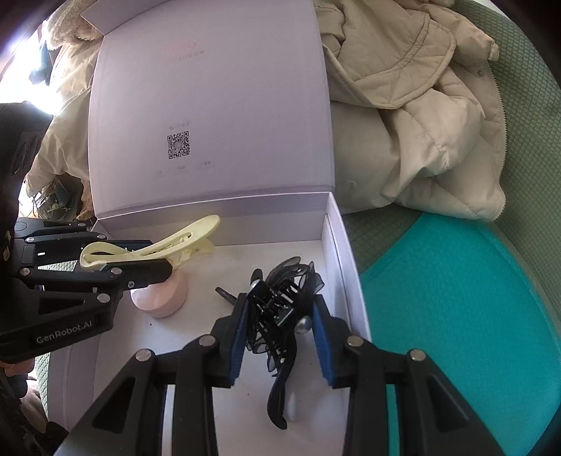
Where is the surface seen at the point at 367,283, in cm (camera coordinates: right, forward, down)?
(7.4, 16.6, 3.5)

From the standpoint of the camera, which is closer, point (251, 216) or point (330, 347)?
point (330, 347)

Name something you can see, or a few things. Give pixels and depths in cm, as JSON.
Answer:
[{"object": "black hair clip", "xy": [277, 309], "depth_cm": 10.7}, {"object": "box lid", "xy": [210, 105], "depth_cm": 12.8}, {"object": "cream clip", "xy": [182, 235], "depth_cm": 16.0}, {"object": "pink round case", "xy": [160, 295], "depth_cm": 14.6}, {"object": "teal cushion", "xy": [456, 298], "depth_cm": 14.5}, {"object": "beige quilted jacket", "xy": [421, 105], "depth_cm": 14.2}]

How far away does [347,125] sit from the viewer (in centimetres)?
15.4

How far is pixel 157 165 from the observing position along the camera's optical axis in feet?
0.470

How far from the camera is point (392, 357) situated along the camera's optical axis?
67 millimetres

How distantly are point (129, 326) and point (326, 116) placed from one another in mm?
237

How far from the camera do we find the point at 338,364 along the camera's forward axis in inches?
2.63

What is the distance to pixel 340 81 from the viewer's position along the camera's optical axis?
4.95 inches

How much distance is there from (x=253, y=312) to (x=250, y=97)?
14.0 centimetres

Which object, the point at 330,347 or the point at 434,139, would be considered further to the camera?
the point at 434,139

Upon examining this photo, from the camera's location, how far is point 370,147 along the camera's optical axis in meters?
0.159

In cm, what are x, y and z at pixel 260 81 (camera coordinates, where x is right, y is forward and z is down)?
(-1.3, 12.2, -11.4)

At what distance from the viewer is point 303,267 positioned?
4.70 inches

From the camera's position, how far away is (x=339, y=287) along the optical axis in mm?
135

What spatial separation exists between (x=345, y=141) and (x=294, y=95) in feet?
0.189

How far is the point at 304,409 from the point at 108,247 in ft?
0.565

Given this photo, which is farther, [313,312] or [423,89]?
[423,89]
